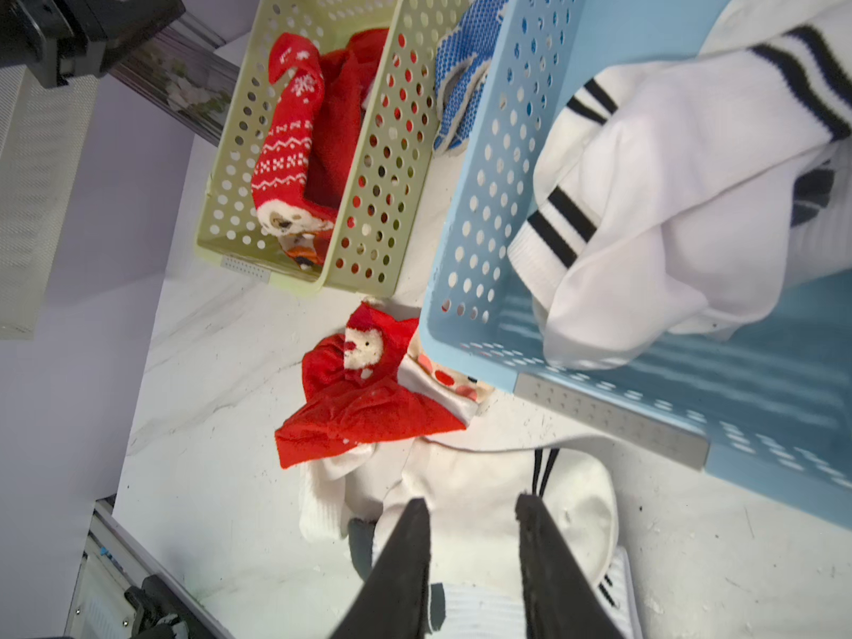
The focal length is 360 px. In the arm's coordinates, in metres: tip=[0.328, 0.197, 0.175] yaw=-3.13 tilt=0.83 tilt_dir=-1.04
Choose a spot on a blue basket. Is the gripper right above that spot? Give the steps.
Blue basket: at (829, 411)
Going straight down, the gripper lands at: (585, 453)
Error right in the picture ≈ 0.117 m
Error up in the picture ≈ 0.025 m
Picture right, in the arm's axes = (cos(yaw), sin(yaw)) = (cos(-3.13), sin(-3.13)) = (-1.000, -0.012)
Picture up, in the arm's axes = (-sin(yaw), cos(yaw)) = (0.012, -1.000)
Move = error right × picture right + error up × picture up = 0.117 × (-1.000, -0.012) + 0.025 × (0.012, -1.000) = (-0.117, -0.026) m
New position = tip + move = (0.328, 0.197) + (-0.117, -0.026) = (0.211, 0.171) m
Length of the move = √((-0.117)² + (-0.026)²) = 0.120 m
Lined up (within 0.02 m)? 0.120 ≥ 0.02, so no
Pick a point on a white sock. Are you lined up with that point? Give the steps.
White sock: at (471, 486)
Going straight down, the gripper lands at: (585, 453)
Error right in the picture ≈ -0.085 m
Error up in the picture ≈ -0.028 m
Picture right, in the arm's axes = (cos(yaw), sin(yaw)) = (cos(-3.13), sin(-3.13)) = (-1.000, -0.012)
Picture up, in the arm's axes = (-sin(yaw), cos(yaw)) = (0.012, -1.000)
Move = error right × picture right + error up × picture up = -0.085 × (-1.000, -0.012) + (-0.028) × (0.012, -1.000) = (0.085, 0.029) m
New position = tip + move = (0.328, 0.197) + (0.085, 0.029) = (0.413, 0.226) m
Length of the move = √(0.085² + 0.029²) = 0.090 m
Lined up (within 0.02 m)? 0.090 ≥ 0.02, so no
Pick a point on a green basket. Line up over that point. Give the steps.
Green basket: at (400, 123)
Going straight down, the gripper lands at: (585, 453)
Error right in the picture ≈ -0.119 m
Error up in the picture ≈ 0.229 m
Picture right, in the arm's axes = (cos(yaw), sin(yaw)) = (cos(-3.13), sin(-3.13)) = (-1.000, -0.012)
Picture up, in the arm's axes = (-sin(yaw), cos(yaw)) = (0.012, -1.000)
Move = error right × picture right + error up × picture up = -0.119 × (-1.000, -0.012) + 0.229 × (0.012, -1.000) = (0.122, -0.228) m
New position = tip + move = (0.328, 0.197) + (0.122, -0.228) = (0.450, -0.031) m
Length of the move = √(0.122² + (-0.228)²) = 0.259 m
Lined up before moving (within 0.02 m)? 0.259 ≥ 0.02, so no
